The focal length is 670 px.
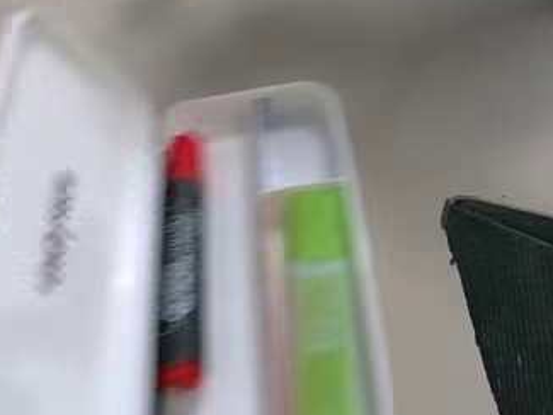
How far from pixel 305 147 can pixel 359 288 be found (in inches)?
2.93

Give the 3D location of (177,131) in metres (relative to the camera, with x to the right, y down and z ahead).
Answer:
(-0.047, -0.036, 0.316)

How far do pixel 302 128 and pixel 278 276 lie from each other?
0.08m

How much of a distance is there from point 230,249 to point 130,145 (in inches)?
3.13

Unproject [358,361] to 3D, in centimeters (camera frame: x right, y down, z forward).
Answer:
(2.7, 5.3, 24.2)

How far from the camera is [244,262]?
0.27m

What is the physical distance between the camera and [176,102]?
1.094ft

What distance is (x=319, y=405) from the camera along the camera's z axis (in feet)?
0.77

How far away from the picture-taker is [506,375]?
0.09 metres

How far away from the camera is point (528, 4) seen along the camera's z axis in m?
0.34

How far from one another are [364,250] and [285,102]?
89 mm

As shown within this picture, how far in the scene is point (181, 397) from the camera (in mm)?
243

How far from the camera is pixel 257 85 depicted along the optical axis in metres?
0.33

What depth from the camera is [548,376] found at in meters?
0.08

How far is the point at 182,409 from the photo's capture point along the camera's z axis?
240 mm

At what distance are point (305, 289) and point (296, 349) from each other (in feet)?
0.08

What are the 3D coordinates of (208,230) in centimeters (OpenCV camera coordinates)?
(-2.9, 1.0, 28.3)
